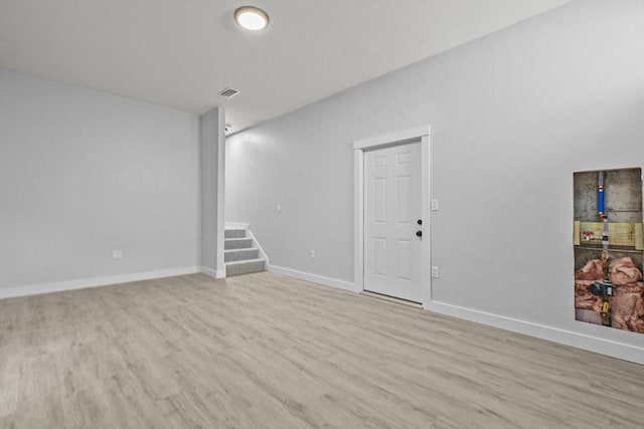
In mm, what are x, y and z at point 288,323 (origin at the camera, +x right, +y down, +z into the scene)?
(-335, 1081, 3010)

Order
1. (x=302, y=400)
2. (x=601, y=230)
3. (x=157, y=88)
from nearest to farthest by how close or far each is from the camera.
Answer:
(x=302, y=400) < (x=601, y=230) < (x=157, y=88)

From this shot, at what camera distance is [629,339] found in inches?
89.3

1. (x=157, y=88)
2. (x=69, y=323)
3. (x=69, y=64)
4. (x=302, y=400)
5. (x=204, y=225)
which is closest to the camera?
(x=302, y=400)

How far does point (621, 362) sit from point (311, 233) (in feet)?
12.0

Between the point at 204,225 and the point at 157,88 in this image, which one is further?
the point at 204,225

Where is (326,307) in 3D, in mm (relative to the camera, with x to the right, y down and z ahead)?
(53, 1086, 3512)

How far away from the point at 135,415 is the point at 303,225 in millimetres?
3602

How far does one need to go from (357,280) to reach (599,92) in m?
3.11

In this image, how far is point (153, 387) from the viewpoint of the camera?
1879 millimetres

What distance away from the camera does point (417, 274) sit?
11.8 ft

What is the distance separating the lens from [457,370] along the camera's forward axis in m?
2.10

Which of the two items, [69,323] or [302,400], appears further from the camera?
[69,323]

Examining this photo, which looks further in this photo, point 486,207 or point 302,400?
point 486,207

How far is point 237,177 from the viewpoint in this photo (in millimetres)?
6613

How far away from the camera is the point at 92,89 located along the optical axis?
4.46 meters

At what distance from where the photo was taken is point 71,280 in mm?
4277

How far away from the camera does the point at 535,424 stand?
5.10 ft

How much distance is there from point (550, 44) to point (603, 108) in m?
0.72

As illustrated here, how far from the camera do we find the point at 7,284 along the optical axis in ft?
12.6

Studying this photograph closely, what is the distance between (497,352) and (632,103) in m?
2.15

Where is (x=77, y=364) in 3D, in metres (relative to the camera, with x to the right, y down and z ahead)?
(-1.75, 1.07, 2.17)

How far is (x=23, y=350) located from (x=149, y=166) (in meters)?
3.27
